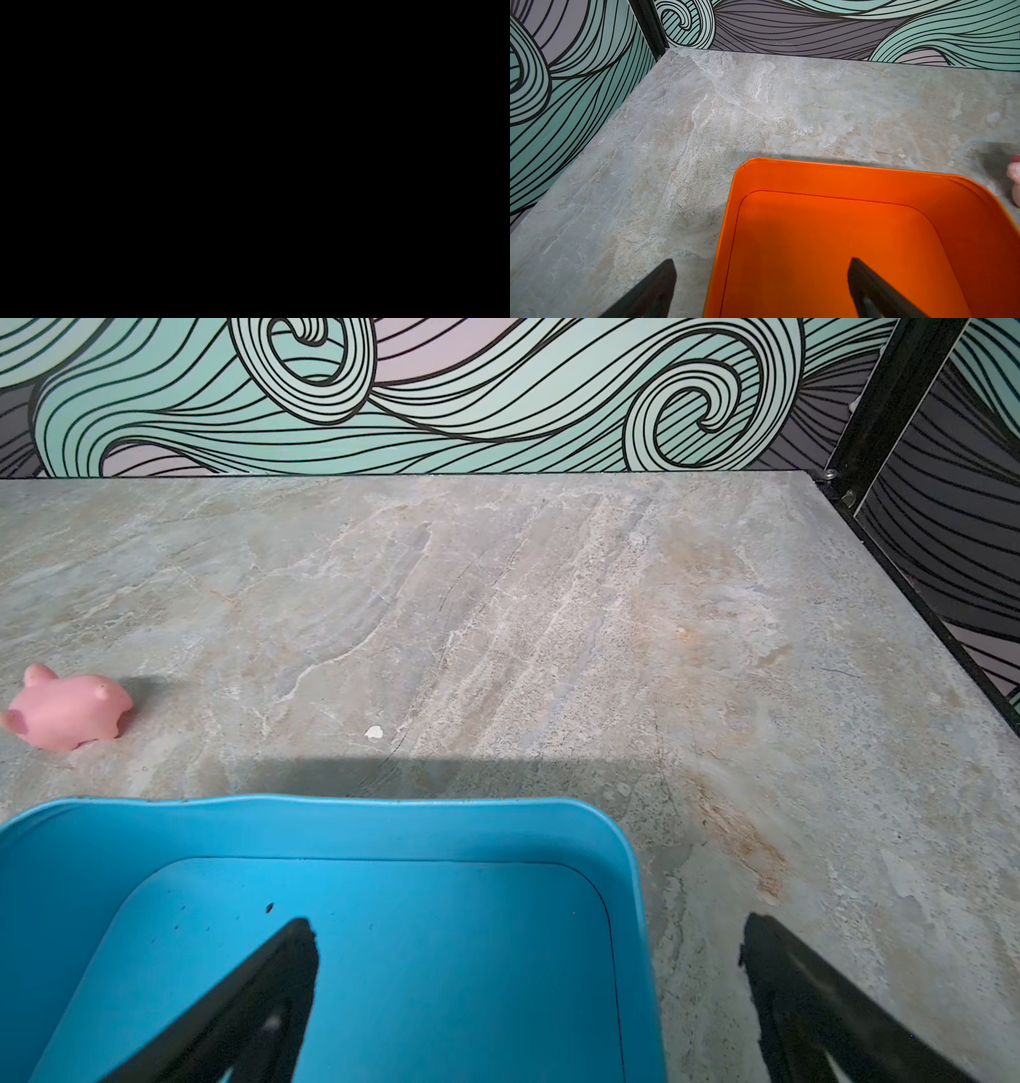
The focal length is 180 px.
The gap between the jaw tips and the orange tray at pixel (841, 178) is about 9.6 cm.
